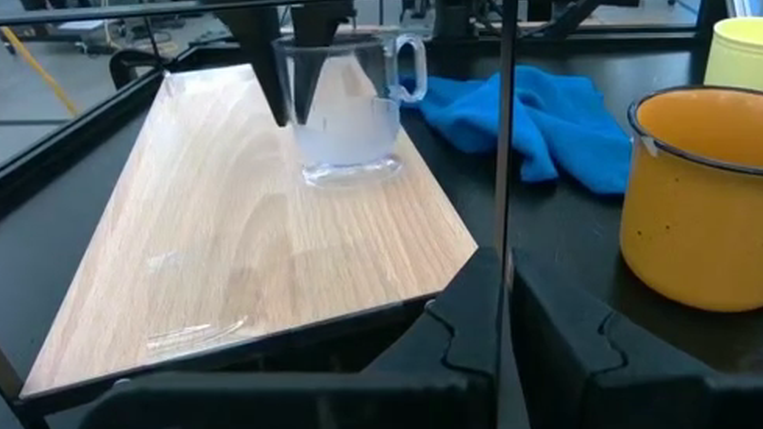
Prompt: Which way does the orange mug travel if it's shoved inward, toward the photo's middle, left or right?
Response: left

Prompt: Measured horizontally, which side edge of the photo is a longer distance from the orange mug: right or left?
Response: left

